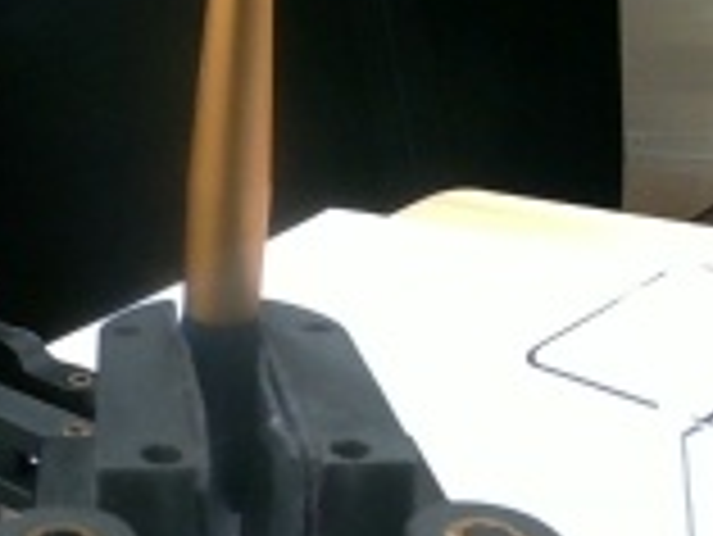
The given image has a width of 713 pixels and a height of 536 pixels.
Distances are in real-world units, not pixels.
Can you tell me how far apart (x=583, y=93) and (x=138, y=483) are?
1397 millimetres

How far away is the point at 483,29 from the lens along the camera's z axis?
1461 millimetres

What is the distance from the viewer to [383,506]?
0.256 ft

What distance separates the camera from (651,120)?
181.2cm

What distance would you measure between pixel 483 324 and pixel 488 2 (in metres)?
1.040

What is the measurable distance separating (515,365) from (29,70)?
3.272ft

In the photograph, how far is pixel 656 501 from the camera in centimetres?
34.9

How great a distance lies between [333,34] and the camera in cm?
155.9

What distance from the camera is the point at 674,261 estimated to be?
55.5 cm

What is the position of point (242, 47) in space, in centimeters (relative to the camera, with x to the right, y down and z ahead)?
(-1.1, -2.0, 9.1)

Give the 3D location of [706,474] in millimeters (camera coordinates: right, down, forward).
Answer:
(68, 42, 218)

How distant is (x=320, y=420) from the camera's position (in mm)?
83

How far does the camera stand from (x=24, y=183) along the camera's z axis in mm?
1264

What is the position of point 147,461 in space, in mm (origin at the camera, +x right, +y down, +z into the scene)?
(-17, 15, 77)

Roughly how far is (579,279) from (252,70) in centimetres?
43.6

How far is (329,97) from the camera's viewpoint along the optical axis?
156.9cm
